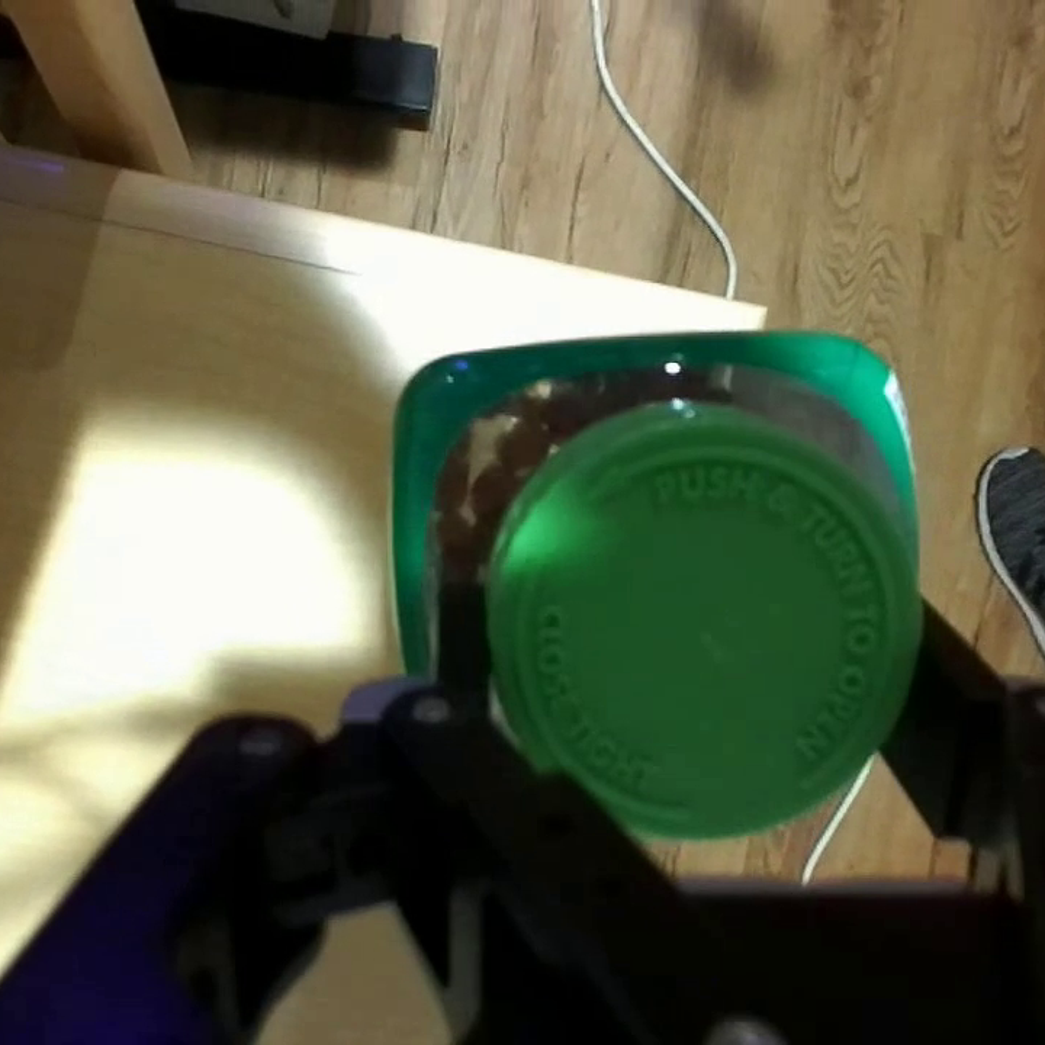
A grasp on the green-lidded container at <658, 481> requires a jaw opening of about 7.9 centimeters.
The depth of the green cap at <703, 585> is 13.9 centimeters.
The distance from the camera to the green-lidded container at <658, 481> comes out to 13.7 centimeters.
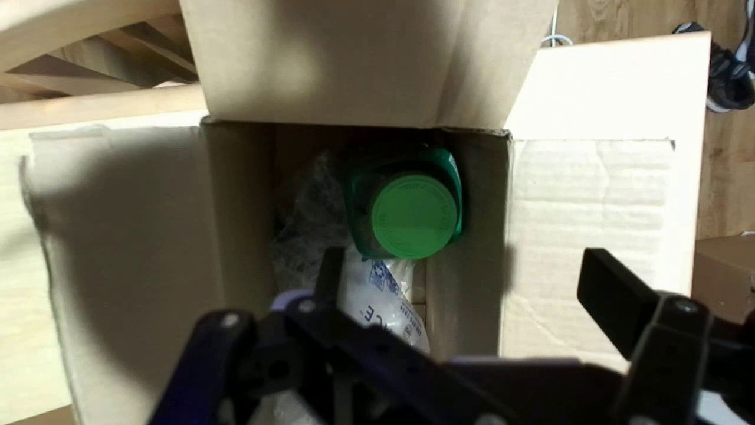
A grasp on the green lid at <413, 216> requires a jaw opening of about 5.4 centimeters.
The depth of the green lid at <413, 216> is 27.0 centimeters.
The distance from the camera to the cardboard box at <724, 254> comes out to 136.6 centimeters.
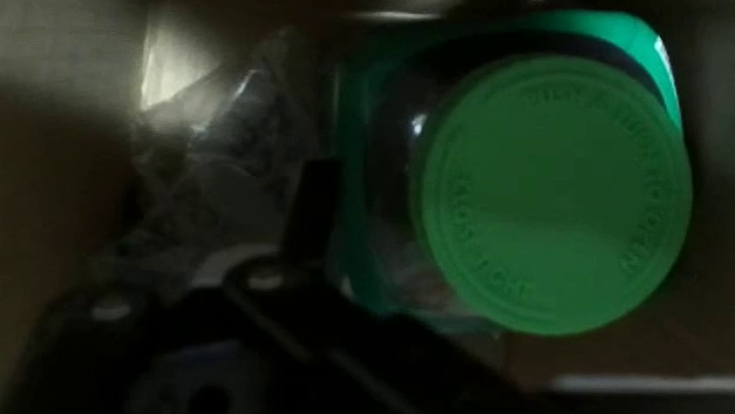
The depth of the green-lidded container at <506, 119> is 17.1 centimeters.
The distance from the camera to the green lid at <553, 175> comes out to 17.2 centimeters.
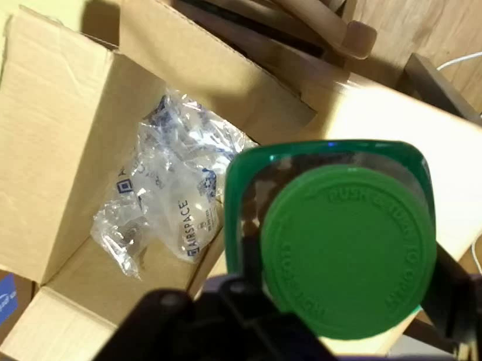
The depth of the green-lidded container at <330, 216> is 13.7 centimeters.
The distance from the camera to the brighter green lid at <348, 233> comes out to 13.8 centimeters.
